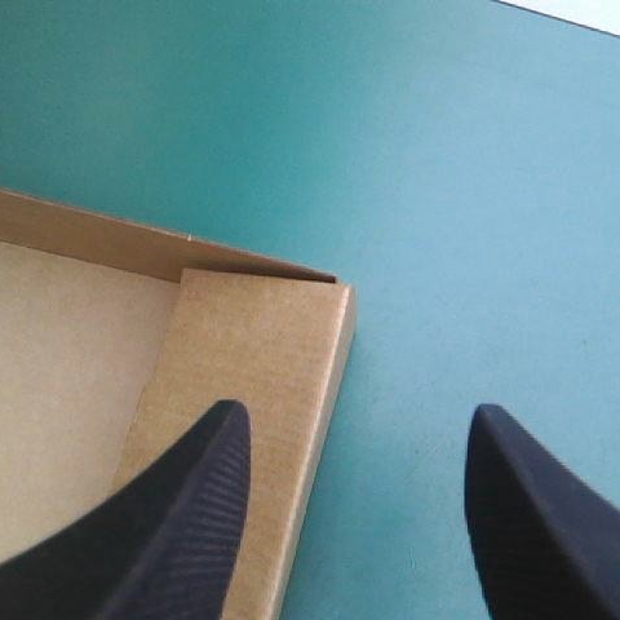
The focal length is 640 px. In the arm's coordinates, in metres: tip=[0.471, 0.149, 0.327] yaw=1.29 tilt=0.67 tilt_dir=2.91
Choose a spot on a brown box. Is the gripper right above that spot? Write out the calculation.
Brown box: at (96, 330)
Spot straight below the gripper: (365, 469)
Gap right in the picture ≈ -0.157 m
Gap up in the picture ≈ 0.074 m
Picture right, in the arm's axes = (cos(yaw), sin(yaw)) = (cos(1.29), sin(1.29)) = (0.277, 0.961)
Picture up, in the arm's axes = (-sin(yaw), cos(yaw)) = (-0.961, 0.277)
Move = gap right × picture right + gap up × picture up = -0.157 × (0.277, 0.961) + 0.074 × (-0.961, 0.277) = (-0.115, -0.130) m
Target = tip + move = (0.471, 0.149) + (-0.115, -0.130) = (0.356, 0.019) m
Distance to move = √((-0.115)² + (-0.130)²) = 0.174 m
Lined up (within 0.02 m)? 0.174 ≥ 0.02, so no
